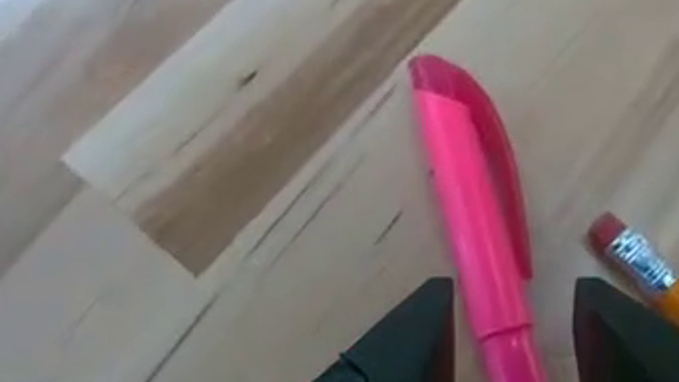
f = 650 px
Prompt: Do you think the slim pink-red pen seen at (488, 267) or point (443, 363) is closer to the camera?
Response: Point (443, 363).

Prompt: Between point (148, 215) and the slim pink-red pen seen at (488, 267), how far is it?
Response: 2.9 inches.

Prompt: Is the orange pencil seen at (668, 285) or point (620, 319) the nearer one?
Response: Point (620, 319).

Prompt: How long would a straight line from the orange pencil seen at (668, 285) to point (142, 108) be?
Response: 4.8 inches.

Prompt: depth from camera for point (142, 108)
Response: 6.3 inches.

Prompt: Tell me if point (638, 116) is beyond 10 inches from the camera.
Response: No.

Prompt: From where this photo was taken, how far away is point (148, 215)?
Response: 5.9 inches.

Prompt: What distance is point (158, 323) from the camera at?
Response: 5.5 inches.

